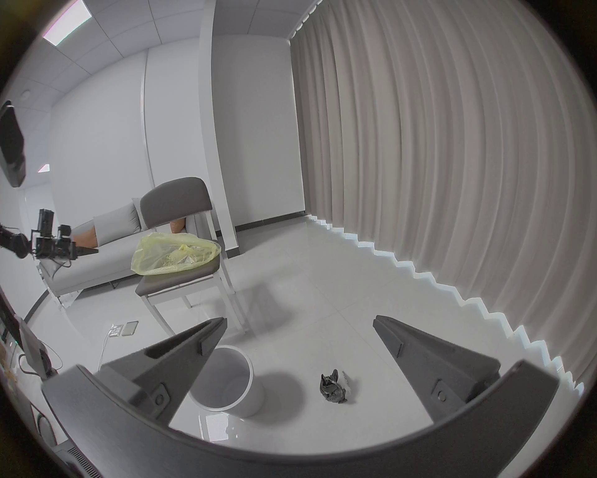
Is the distance from the camera to pixel <415, 249> smaller than the distance from the camera to pixel <261, 235>?
1) No 2) Yes
2) Yes

Which one's nearer, pixel <179, 186> or pixel <366, 304>?
1) pixel <179, 186> 2) pixel <366, 304>
1) pixel <179, 186>

Pixel <367, 185> or pixel <270, 152>, which one's closer?
1) pixel <270, 152> 2) pixel <367, 185>
2) pixel <367, 185>

How far off is pixel <327, 130> from whoever took this picture?
1) 5 ft 2) 10 ft 3) 18 ft
1) 5 ft

